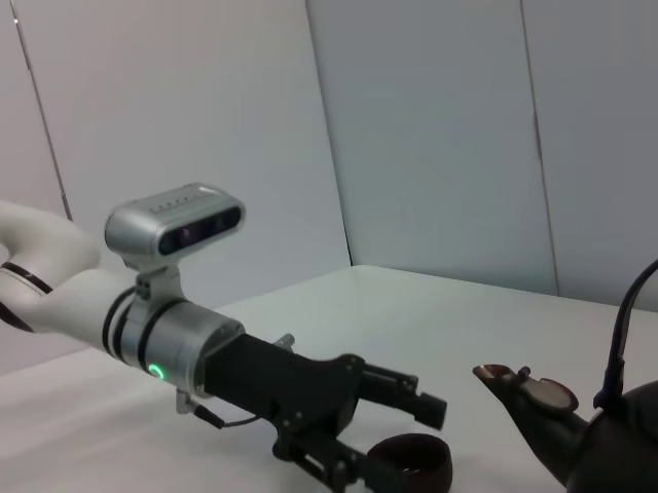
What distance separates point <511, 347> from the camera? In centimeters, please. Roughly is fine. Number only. 57
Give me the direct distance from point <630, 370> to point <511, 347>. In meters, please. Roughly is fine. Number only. 0.11
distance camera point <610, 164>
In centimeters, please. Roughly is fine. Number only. 61
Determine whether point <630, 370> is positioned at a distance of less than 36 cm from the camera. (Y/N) N
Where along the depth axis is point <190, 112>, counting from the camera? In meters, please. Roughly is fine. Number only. 0.86
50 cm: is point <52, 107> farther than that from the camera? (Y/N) Y
